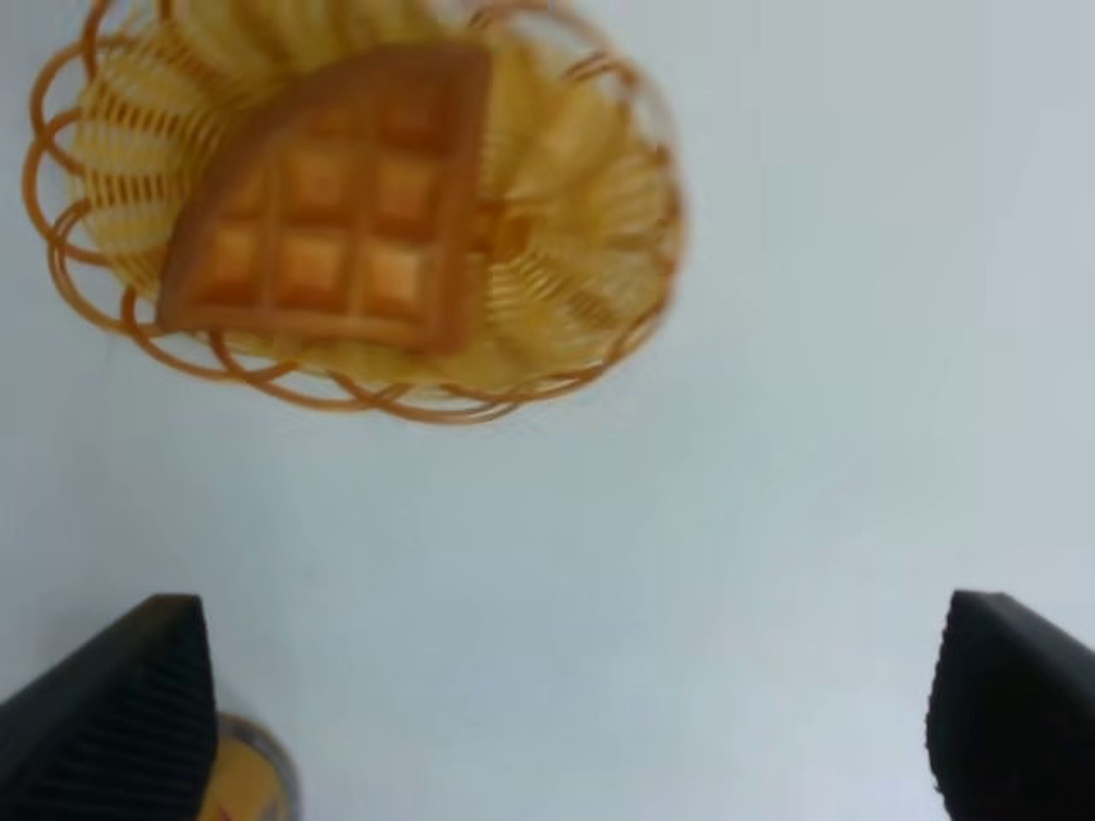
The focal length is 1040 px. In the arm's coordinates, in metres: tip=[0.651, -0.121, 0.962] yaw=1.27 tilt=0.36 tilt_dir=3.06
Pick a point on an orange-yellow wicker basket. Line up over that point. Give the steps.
Orange-yellow wicker basket: at (567, 257)
Spot straight below the gripper: (590, 474)
Offset right in the picture ≈ -0.007 m
Offset up in the picture ≈ 0.068 m
Picture right, in the arm's axes = (cos(yaw), sin(yaw)) = (cos(1.27), sin(1.27)) = (0.296, 0.955)
Picture up, in the arm's axes = (-sin(yaw), cos(yaw)) = (-0.955, 0.296)
Move = offset right * picture right + offset up * picture up = -0.007 * (0.296, 0.955) + 0.068 * (-0.955, 0.296) = (-0.067, 0.013) m
New position = tip + move = (0.651, -0.121) + (-0.067, 0.013) = (0.584, -0.108) m
Length of the move = sqrt((-0.067)^2 + 0.013^2) = 0.068 m
Lined up already (within 0.02 m)? 0.068 >= 0.02, so no
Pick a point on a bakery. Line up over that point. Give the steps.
Bakery: at (341, 202)
Spot straight below the gripper: (590, 474)
Offset right in the picture ≈ -0.065 m
Offset up in the picture ≈ 0.077 m
Picture right, in the arm's axes = (cos(yaw), sin(yaw)) = (cos(1.27), sin(1.27)) = (0.296, 0.955)
Picture up, in the arm's axes = (-sin(yaw), cos(yaw)) = (-0.955, 0.296)
Move = offset right * picture right + offset up * picture up = -0.065 * (0.296, 0.955) + 0.077 * (-0.955, 0.296) = (-0.093, -0.039) m
New position = tip + move = (0.651, -0.121) + (-0.093, -0.039) = (0.558, -0.160) m
Length of the move = sqrt((-0.093)^2 + (-0.039)^2) = 0.101 m
Lined up already (within 0.02 m)? 0.101 >= 0.02, so no
